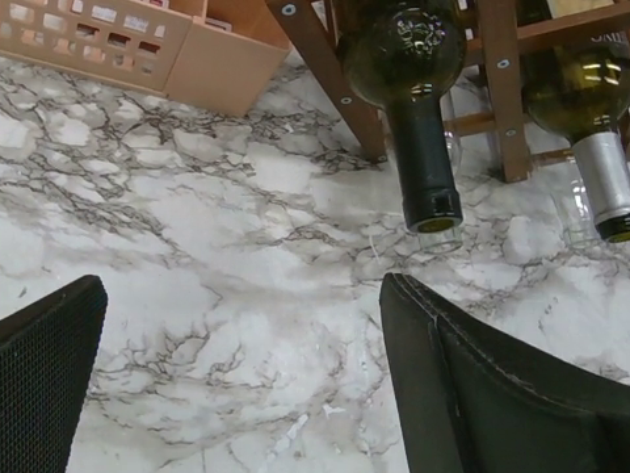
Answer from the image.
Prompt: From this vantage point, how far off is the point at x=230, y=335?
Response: 387 millimeters

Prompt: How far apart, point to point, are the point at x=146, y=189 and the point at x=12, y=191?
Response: 87 millimeters

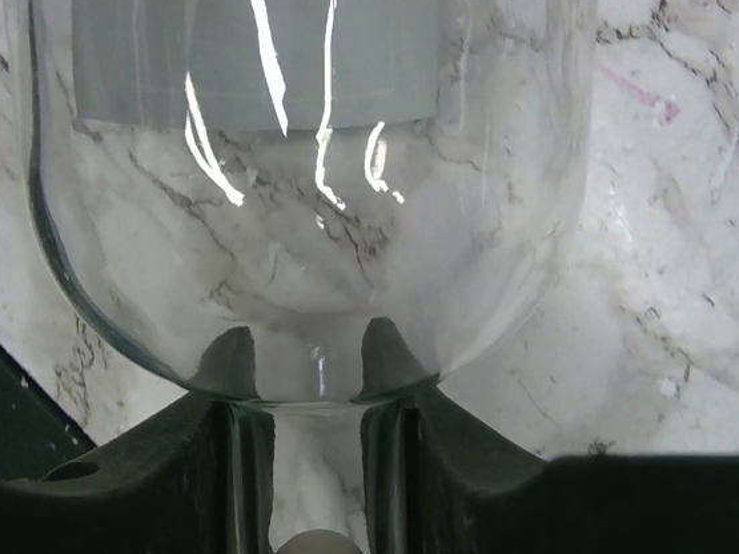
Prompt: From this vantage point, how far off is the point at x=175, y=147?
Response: 139 millimeters

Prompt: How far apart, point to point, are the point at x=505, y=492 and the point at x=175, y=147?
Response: 121 millimeters

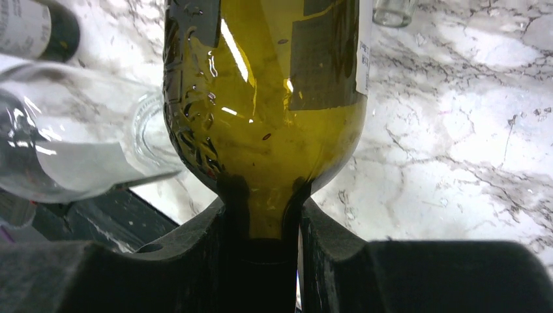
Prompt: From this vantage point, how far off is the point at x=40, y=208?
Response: 370 millimeters

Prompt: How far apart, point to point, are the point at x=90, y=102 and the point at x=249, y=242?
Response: 139 millimeters

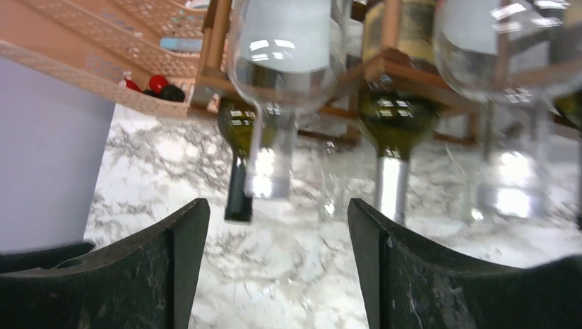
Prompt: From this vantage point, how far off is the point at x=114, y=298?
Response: 69 millimeters

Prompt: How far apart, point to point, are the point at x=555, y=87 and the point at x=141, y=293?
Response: 209 millimeters

